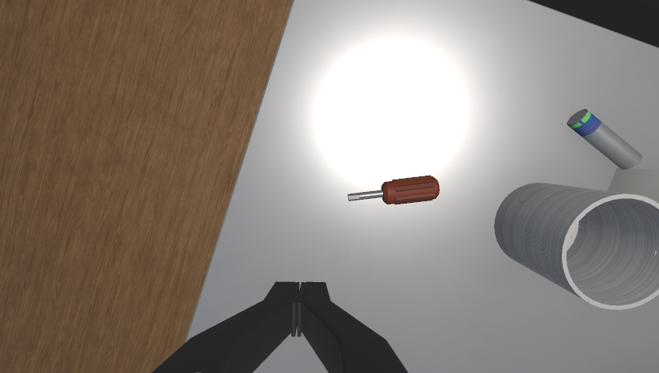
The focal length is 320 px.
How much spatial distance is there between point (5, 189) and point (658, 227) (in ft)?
5.189

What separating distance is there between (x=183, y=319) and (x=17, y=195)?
69.8 centimetres

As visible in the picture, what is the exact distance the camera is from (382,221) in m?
0.307

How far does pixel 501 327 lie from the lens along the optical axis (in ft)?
1.039

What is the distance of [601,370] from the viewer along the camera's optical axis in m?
0.320

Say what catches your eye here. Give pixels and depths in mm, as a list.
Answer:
- mug (595, 245): 280 mm
- battery (604, 139): 282 mm
- screwdriver (403, 190): 282 mm

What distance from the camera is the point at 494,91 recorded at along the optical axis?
0.295 meters

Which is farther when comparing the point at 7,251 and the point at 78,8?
the point at 7,251

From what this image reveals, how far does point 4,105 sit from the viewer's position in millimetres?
1063

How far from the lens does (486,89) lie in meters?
0.295

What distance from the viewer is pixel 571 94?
0.969 ft

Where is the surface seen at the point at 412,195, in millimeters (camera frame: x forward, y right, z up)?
(283, 73, -8)

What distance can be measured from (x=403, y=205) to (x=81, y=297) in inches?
51.06

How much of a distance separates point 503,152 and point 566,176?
0.063 metres

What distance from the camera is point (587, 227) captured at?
29.2 cm

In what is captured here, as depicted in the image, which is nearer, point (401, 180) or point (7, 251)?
point (401, 180)

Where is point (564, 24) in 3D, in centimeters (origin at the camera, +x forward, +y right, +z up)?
(29.0, 21.1, 14.6)

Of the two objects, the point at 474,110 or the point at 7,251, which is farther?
the point at 7,251
